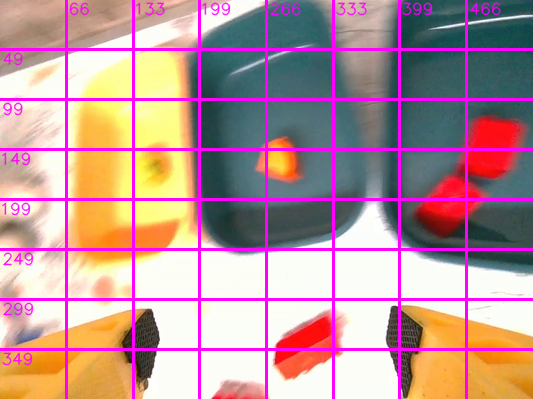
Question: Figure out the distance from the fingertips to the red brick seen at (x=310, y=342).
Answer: 21.2 cm

